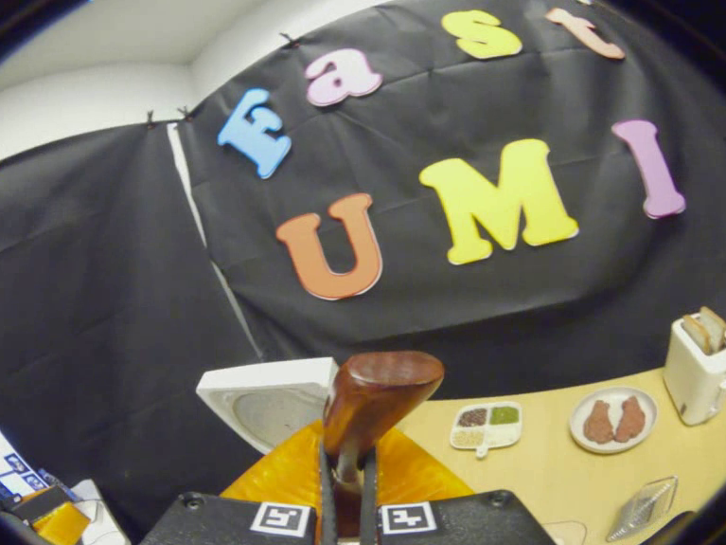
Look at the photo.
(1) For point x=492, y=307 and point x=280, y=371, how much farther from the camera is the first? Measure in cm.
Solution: 44.0 cm
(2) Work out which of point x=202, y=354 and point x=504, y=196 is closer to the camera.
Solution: Point x=504, y=196
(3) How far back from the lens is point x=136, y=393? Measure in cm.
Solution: 80.4 cm
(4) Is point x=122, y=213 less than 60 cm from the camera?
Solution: No
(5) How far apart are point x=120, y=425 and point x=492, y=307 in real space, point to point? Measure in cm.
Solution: 142.2 cm
